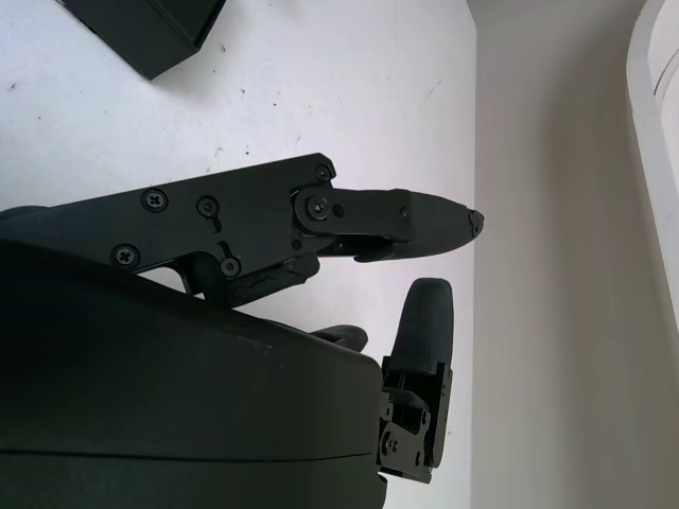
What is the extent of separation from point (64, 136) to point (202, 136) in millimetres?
75

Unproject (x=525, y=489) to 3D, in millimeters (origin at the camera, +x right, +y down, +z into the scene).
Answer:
(252, 334, 587)

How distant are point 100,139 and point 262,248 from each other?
148 mm

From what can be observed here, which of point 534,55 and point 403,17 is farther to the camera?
point 534,55

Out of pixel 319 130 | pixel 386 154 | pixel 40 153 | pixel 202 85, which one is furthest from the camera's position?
pixel 386 154

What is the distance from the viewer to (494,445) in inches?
24.54

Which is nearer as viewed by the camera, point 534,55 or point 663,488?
point 663,488

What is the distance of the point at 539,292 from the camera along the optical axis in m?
0.70

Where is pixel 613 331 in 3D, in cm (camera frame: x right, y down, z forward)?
(39.2, 11.3, 61.1)

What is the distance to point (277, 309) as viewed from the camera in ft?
0.90

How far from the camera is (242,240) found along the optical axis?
8.0 centimetres

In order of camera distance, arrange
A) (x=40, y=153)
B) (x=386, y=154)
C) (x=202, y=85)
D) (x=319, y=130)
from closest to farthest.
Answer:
(x=40, y=153) < (x=202, y=85) < (x=319, y=130) < (x=386, y=154)

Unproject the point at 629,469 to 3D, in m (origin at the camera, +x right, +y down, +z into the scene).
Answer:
(0.369, 0.282, 0.543)

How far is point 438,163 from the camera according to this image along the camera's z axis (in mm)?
644

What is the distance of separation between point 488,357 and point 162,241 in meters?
0.69

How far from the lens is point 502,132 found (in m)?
0.92

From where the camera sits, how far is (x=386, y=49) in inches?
19.86

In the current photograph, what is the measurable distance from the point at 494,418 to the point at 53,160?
65.1 centimetres

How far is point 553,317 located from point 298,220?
26.78 inches

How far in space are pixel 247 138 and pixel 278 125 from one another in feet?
0.12

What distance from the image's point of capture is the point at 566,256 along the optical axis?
27.83 inches

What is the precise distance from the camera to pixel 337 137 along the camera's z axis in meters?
0.37

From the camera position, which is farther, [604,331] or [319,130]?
[604,331]
